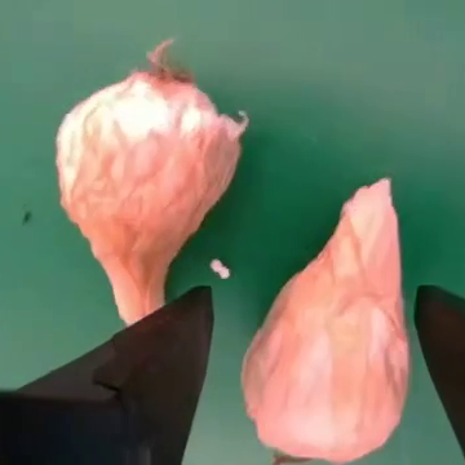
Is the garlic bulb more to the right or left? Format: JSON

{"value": "left"}

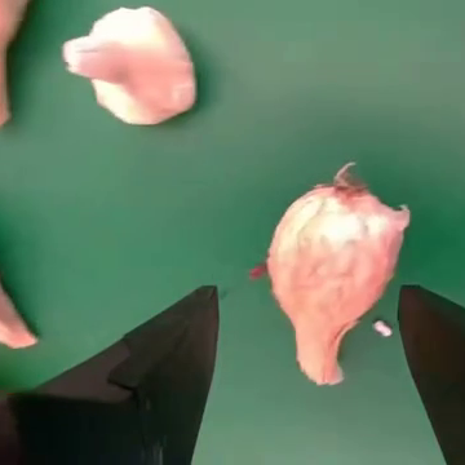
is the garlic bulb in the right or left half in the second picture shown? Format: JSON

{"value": "right"}

